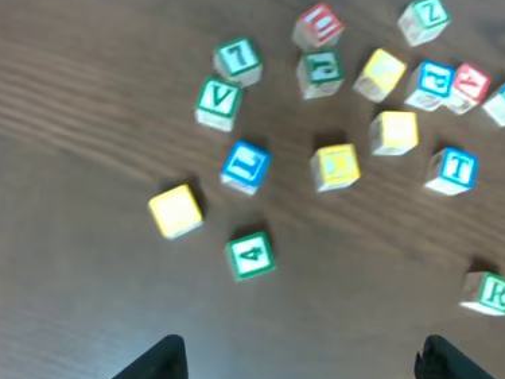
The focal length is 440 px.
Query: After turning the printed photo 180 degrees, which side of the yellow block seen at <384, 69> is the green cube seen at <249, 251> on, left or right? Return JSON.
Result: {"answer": "right"}
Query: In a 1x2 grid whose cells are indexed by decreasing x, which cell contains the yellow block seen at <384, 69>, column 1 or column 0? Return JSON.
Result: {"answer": "column 0"}
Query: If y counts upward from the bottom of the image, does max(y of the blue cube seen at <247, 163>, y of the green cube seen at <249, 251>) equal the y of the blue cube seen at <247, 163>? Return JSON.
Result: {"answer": "yes"}
